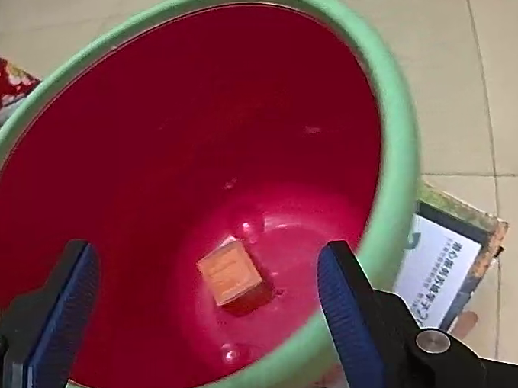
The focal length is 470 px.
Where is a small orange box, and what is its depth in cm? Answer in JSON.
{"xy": [229, 272], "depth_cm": 39.1}
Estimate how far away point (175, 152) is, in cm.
37.6
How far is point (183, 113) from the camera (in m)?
0.35
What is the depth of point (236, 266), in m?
0.39
